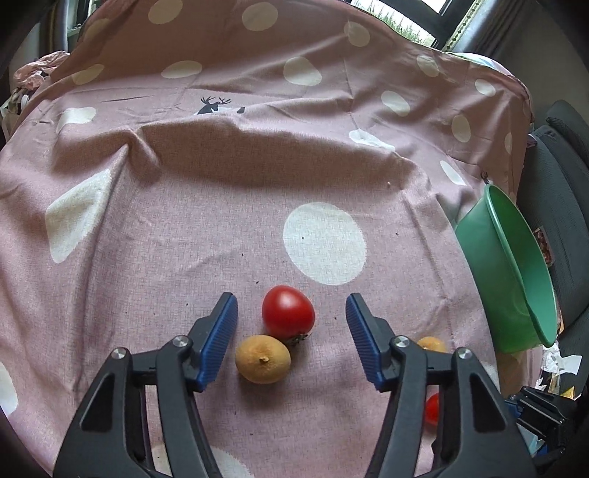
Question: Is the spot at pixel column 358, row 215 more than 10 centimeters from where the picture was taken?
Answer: Yes

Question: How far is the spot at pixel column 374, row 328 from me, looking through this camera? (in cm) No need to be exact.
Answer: 9 centimeters

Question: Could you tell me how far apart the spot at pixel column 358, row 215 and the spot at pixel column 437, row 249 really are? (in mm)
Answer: 80 millimeters

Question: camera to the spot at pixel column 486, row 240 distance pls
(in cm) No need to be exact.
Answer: 15 centimeters

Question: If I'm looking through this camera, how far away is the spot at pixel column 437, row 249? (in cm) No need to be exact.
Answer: 17 centimeters

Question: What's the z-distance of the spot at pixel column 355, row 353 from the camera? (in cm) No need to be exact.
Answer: 13 centimeters

